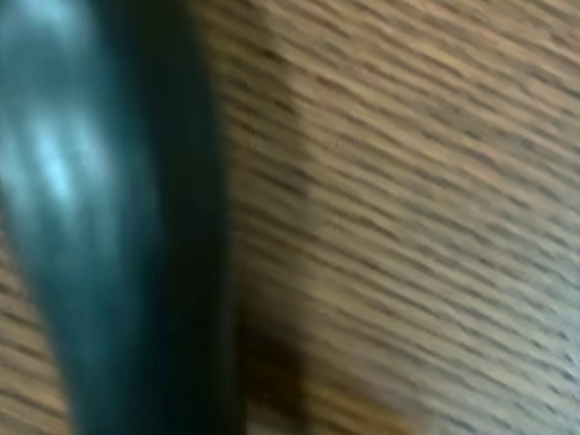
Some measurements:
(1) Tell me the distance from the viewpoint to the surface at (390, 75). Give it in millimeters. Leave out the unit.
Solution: 90
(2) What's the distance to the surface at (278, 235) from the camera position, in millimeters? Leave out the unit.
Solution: 93
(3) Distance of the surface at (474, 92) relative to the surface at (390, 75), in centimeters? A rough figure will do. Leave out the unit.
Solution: 1
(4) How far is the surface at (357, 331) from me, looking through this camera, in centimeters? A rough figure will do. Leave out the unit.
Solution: 10
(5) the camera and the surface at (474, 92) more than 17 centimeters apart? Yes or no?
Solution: no
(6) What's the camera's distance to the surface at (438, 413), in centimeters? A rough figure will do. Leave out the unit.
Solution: 10
